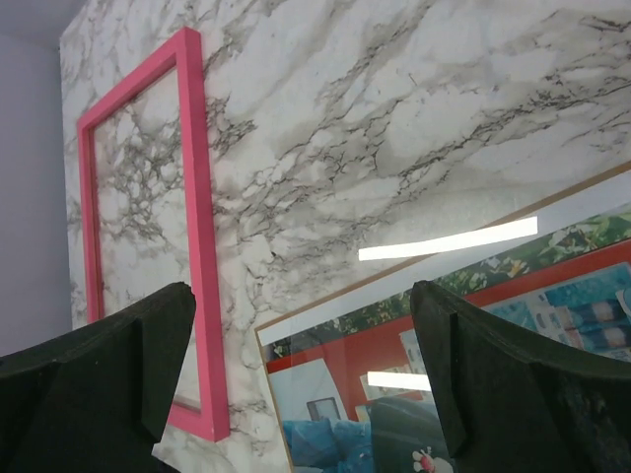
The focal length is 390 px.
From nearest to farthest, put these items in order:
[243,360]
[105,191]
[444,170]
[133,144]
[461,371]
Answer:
[461,371], [444,170], [243,360], [133,144], [105,191]

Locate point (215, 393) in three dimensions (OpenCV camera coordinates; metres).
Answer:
(-0.104, 0.157, 0.391)

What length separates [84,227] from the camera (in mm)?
624

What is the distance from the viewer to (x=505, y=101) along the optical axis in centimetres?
22.1

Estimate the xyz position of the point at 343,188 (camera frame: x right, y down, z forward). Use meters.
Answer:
(0.019, -0.038, 0.298)

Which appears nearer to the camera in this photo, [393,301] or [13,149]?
[393,301]

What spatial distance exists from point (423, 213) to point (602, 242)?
99 mm

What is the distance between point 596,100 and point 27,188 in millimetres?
872

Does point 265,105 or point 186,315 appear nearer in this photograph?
point 186,315

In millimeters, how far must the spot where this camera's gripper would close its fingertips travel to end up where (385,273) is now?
135

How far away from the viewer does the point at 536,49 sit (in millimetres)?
210

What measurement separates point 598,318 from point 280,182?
0.25m

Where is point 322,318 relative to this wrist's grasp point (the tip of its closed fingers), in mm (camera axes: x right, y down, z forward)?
(10, 44, 159)

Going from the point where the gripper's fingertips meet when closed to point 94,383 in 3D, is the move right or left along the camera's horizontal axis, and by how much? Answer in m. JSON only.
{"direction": "left", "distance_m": 0.042}

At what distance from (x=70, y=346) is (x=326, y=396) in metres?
0.25

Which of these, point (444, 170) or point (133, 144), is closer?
point (444, 170)

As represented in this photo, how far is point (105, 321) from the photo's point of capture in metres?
0.10

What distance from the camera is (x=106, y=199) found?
23.41 inches

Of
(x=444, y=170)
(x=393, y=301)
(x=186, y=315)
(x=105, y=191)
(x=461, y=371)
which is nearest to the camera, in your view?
(x=461, y=371)

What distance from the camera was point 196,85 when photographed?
16.21 inches

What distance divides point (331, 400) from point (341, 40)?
0.28m

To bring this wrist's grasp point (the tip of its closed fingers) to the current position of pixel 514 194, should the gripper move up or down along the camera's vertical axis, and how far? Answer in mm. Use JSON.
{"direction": "up", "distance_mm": 45}

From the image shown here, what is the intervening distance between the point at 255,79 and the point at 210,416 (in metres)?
0.33

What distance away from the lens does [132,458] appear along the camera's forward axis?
9.9 centimetres

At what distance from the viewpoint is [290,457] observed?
333 mm

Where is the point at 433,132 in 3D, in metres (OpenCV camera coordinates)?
(0.075, -0.069, 0.250)

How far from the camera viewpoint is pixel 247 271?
375 millimetres
